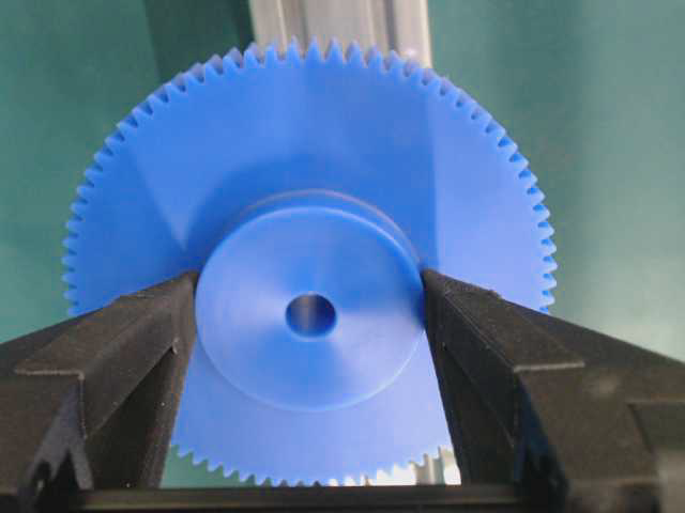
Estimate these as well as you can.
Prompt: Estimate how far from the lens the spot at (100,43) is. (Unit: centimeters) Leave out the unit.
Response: 27

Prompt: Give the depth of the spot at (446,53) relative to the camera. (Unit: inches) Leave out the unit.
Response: 10

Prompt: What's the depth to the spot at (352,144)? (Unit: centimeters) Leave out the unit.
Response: 16

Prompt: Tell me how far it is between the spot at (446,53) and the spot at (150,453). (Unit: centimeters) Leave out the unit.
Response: 19

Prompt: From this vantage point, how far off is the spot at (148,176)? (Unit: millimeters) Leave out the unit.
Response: 165

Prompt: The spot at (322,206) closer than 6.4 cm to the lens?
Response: no

